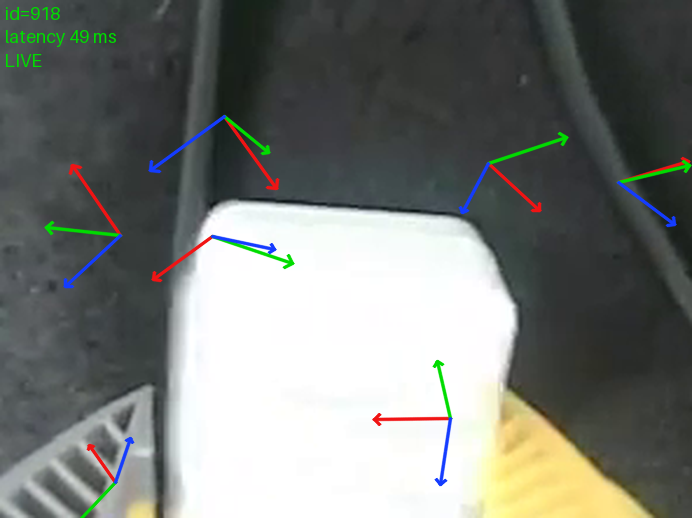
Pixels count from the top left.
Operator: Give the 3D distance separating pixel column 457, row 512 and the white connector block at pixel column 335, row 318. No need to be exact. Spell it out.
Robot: twenty-four millimetres
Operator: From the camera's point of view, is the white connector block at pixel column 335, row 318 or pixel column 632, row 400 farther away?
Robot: pixel column 632, row 400
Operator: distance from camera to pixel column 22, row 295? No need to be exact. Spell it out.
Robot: one hundred fifteen millimetres
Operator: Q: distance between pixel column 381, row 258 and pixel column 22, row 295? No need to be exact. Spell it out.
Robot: forty-two millimetres
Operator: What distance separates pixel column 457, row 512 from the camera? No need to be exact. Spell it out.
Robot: one hundred four millimetres
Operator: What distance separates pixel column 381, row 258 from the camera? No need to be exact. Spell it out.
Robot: one hundred millimetres
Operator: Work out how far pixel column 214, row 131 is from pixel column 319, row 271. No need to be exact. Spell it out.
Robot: twenty-one millimetres
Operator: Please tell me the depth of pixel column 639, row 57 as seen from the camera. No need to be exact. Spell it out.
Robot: one hundred eight millimetres
